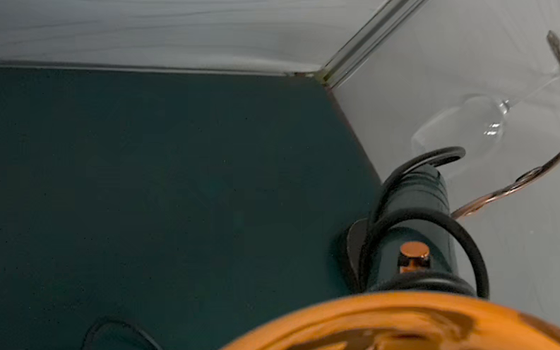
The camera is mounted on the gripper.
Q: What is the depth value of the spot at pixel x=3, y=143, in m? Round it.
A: 0.43m
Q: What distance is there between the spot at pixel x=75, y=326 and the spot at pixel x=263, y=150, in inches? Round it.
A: 11in
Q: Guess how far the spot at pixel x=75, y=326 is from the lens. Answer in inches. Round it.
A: 15in
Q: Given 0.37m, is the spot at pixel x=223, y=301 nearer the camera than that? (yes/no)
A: no
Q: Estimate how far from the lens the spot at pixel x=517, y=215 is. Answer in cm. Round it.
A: 67cm
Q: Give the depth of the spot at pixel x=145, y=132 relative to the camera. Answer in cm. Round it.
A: 52cm
